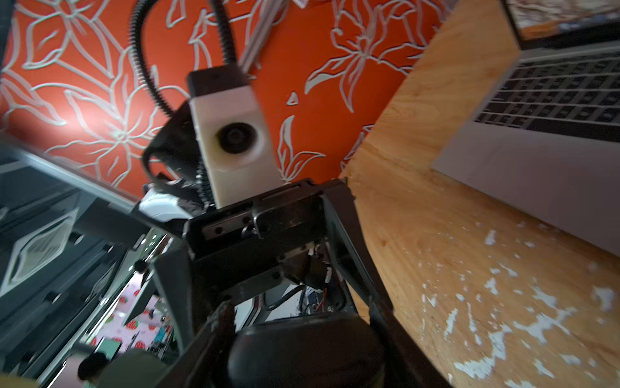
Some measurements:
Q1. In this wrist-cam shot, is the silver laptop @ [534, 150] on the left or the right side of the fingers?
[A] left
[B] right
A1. B

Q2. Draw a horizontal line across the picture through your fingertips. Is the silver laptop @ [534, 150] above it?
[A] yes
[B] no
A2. A

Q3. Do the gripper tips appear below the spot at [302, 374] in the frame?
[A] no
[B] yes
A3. A

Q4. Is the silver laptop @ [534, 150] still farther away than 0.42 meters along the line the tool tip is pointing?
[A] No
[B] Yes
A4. A

